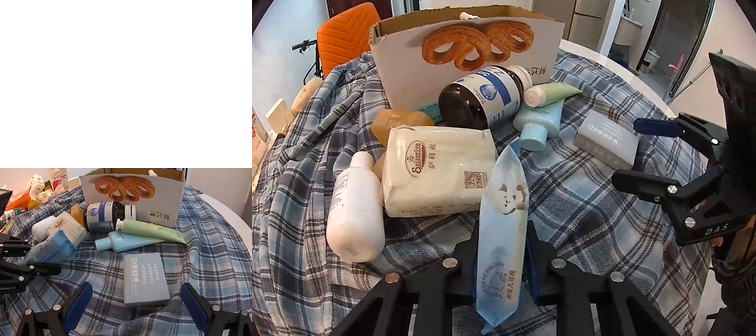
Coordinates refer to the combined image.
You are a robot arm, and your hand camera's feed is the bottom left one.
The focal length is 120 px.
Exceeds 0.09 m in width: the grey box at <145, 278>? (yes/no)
no
